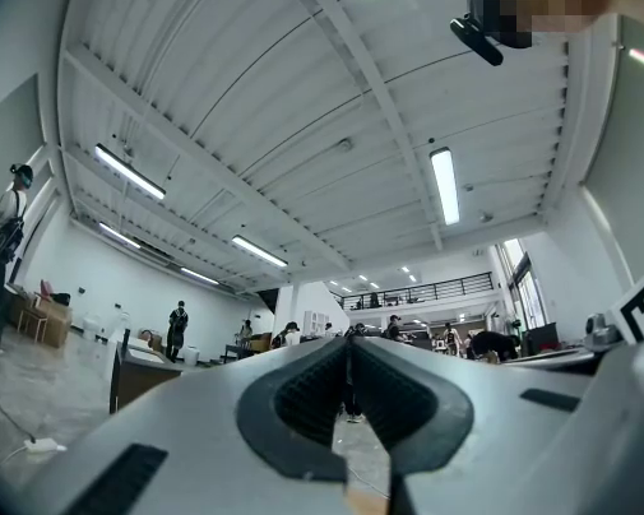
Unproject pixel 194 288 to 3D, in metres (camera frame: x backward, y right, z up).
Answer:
(-5.095, -3.672, -0.934)

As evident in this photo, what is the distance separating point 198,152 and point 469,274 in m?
6.948

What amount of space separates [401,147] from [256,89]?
4.617ft

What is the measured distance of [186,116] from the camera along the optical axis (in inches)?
60.00

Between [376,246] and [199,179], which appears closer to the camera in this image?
[199,179]

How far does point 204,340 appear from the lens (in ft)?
16.597

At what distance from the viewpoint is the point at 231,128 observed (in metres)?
1.661

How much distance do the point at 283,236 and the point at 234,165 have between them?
1.629 meters

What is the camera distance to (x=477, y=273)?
15.717 ft

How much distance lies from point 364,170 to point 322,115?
0.773 metres

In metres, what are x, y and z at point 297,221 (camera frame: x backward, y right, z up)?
(-3.046, -0.395, 0.580)

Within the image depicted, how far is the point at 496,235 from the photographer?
2.483 meters

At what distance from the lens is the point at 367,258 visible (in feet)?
12.976

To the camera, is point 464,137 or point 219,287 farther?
point 219,287

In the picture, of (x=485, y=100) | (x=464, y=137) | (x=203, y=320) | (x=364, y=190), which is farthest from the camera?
(x=203, y=320)

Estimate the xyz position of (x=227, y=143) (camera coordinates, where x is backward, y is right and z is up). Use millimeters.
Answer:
(-1834, -1078, 1235)

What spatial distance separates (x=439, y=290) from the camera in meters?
5.379

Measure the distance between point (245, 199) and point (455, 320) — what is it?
680.5cm

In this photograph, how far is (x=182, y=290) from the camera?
15.951 feet

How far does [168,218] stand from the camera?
3097 millimetres

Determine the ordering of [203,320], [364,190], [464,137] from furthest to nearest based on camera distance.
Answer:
1. [203,320]
2. [364,190]
3. [464,137]

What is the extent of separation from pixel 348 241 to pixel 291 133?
2.154 metres

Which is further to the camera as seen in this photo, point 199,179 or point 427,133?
point 199,179
